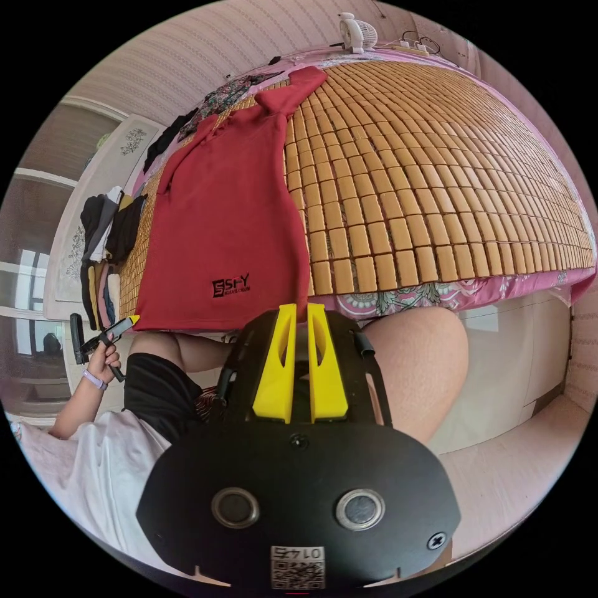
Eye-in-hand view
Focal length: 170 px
How far does the camera sit from the spot at (357,172)? I need it in m.
Answer:
I'd say 0.21 m.
How far does the camera sit from the spot at (324,160)? I need it in m.
Answer:
I'd say 0.23 m.
How far does the camera sit from the spot at (378,201)? I need it in m.
Answer:
I'd say 0.20 m.
How far does the camera sit from the spot at (378,239)? I need it in m.
Answer:
I'd say 0.20 m.
